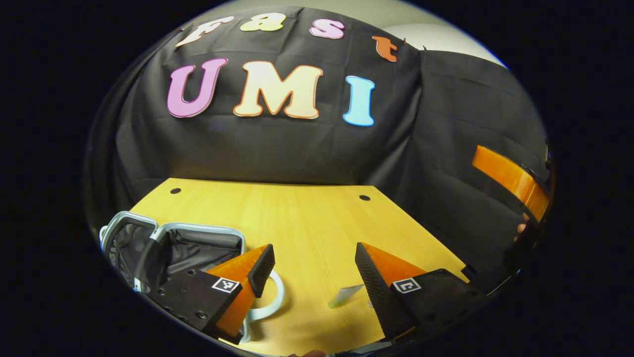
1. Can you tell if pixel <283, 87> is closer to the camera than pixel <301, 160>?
Yes
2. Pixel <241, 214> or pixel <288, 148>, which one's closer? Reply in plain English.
Pixel <241, 214>, by the look of it.
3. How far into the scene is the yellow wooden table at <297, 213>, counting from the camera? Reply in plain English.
It's about 49.6 cm away.
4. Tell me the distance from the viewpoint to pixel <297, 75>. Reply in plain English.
Pixel <297, 75> sits about 49.9 cm away.
